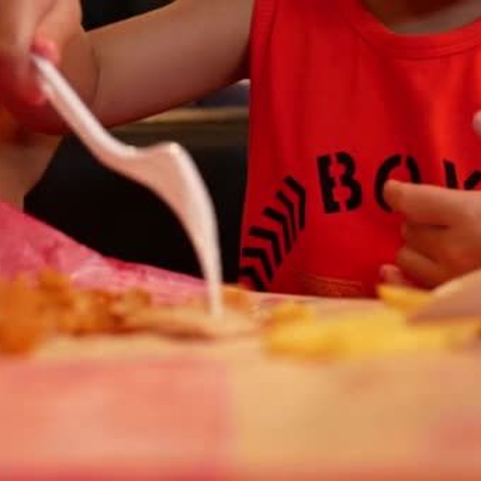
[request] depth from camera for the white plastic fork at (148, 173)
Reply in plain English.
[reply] The distance between the lens and the white plastic fork at (148, 173) is 72.0 cm.
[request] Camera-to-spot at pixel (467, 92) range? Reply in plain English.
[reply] Measured from the camera, the spot at pixel (467, 92) is 102.0 cm away.
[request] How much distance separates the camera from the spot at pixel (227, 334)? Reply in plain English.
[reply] The depth of the spot at pixel (227, 334) is 68.5 cm.
